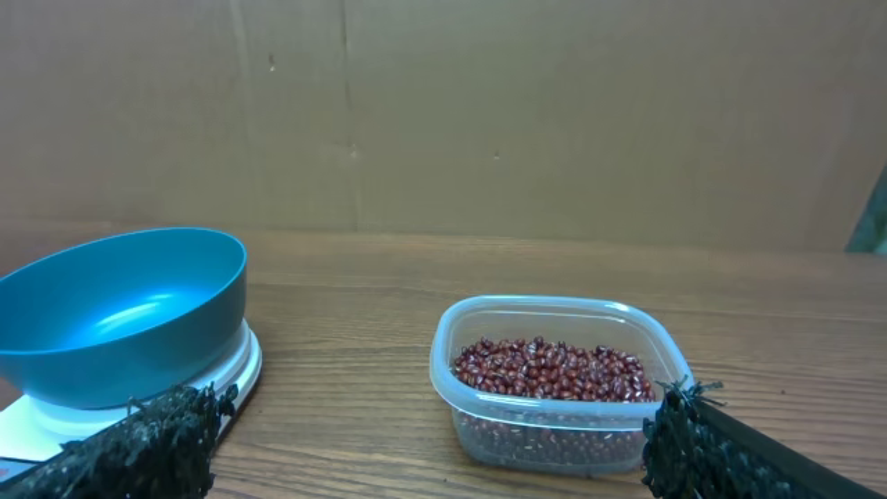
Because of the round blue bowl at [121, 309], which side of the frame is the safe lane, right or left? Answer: right
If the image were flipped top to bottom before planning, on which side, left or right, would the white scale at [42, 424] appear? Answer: left
